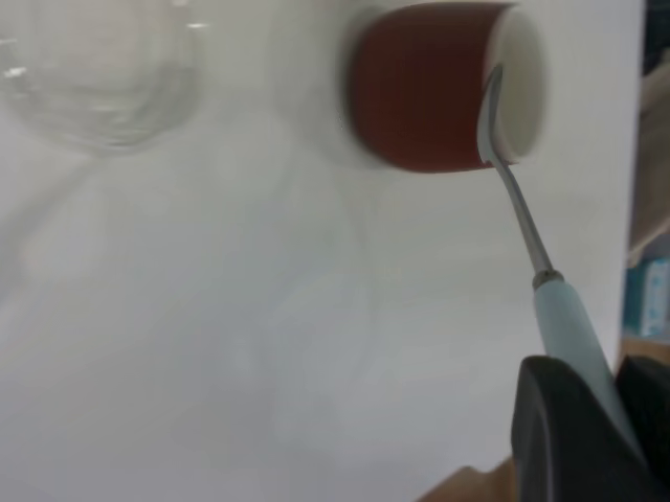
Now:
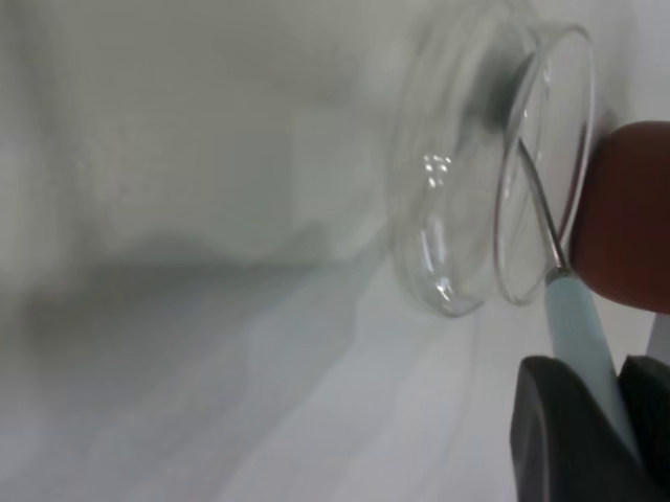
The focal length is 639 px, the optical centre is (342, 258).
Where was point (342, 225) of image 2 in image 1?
out of view
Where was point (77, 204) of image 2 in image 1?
out of view
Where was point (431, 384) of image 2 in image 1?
[147, 225]
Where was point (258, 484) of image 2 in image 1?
out of view
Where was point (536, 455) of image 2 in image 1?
on the gripper
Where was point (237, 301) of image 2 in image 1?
out of view
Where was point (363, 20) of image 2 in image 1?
out of view
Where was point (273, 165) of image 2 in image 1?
out of view
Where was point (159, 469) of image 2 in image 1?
out of view
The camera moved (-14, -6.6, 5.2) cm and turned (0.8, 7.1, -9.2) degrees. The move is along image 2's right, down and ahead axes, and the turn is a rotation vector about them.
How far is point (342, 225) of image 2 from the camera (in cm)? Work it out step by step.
Same point in image 1: out of view, so can't triangulate
Estimated depth ≈ 13.9 cm
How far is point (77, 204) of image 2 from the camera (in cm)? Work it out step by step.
Same point in image 1: out of view, so can't triangulate
Estimated depth ≈ 8.6 cm
